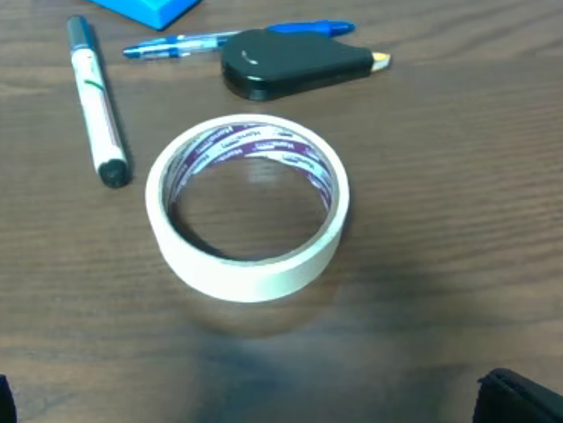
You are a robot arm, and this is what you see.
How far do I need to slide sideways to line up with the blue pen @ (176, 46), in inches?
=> left: 1.6 inches
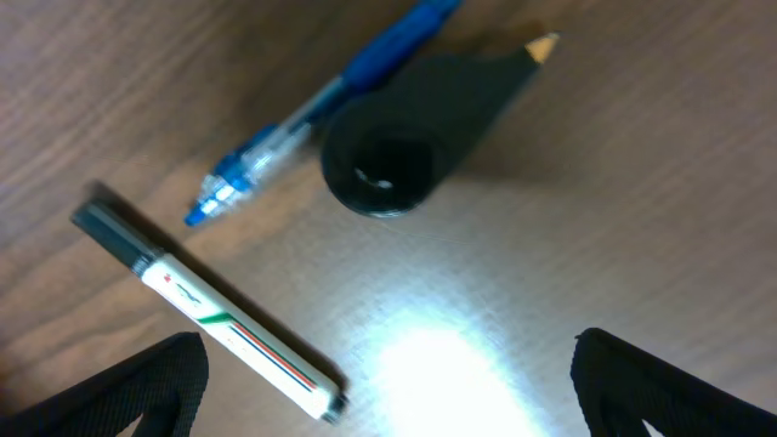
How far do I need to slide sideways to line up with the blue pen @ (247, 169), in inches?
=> left: 2.2 inches
